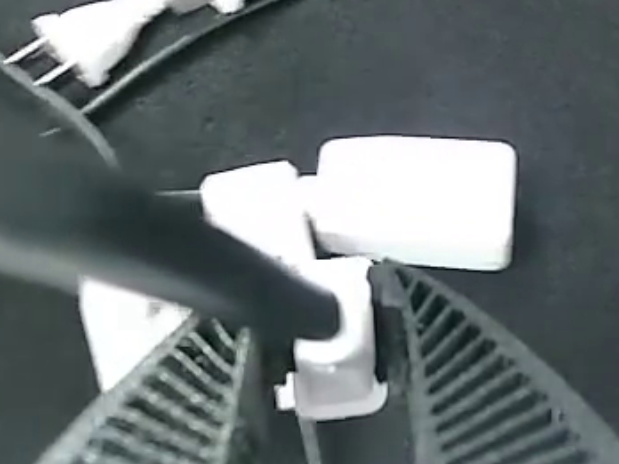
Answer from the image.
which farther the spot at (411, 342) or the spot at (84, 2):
The spot at (84, 2).
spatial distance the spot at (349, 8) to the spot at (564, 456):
0.188 meters.
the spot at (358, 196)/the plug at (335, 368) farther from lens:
The spot at (358, 196).
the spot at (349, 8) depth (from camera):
0.250 meters.
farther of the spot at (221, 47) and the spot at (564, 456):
The spot at (221, 47).
